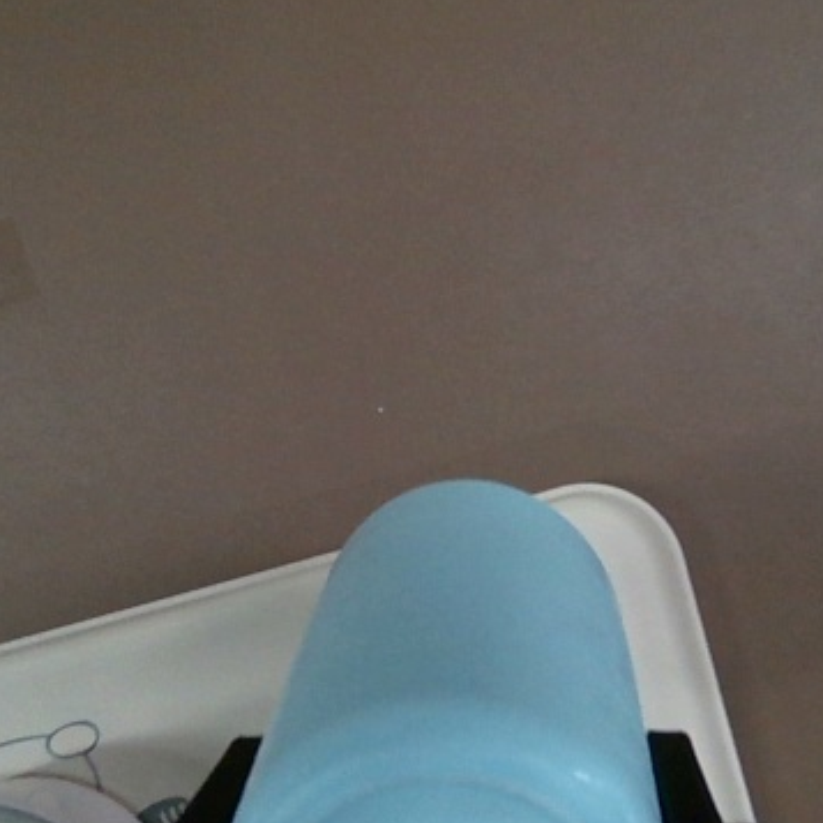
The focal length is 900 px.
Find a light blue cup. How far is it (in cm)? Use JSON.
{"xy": [448, 748], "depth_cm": 12.0}
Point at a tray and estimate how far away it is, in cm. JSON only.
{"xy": [123, 667], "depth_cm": 31.4}
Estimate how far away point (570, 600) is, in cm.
17.2
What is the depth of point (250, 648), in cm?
31.5
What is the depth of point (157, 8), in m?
0.311
